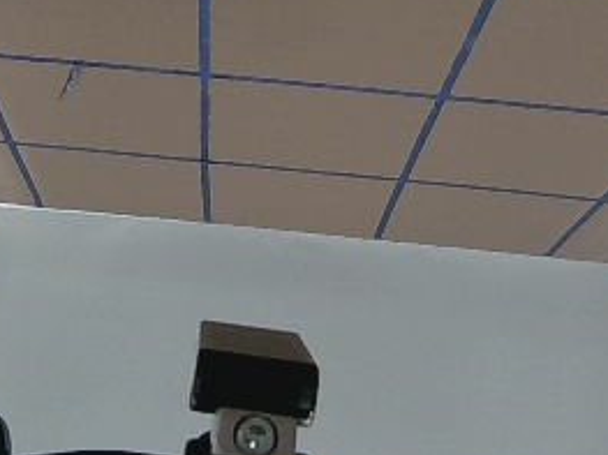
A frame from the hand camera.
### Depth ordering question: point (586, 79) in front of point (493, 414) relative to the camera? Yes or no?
Yes

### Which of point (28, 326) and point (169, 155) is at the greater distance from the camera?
Point (28, 326)

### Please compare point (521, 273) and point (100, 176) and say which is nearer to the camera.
Point (100, 176)

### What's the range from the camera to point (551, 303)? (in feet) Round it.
Roughly 8 ft

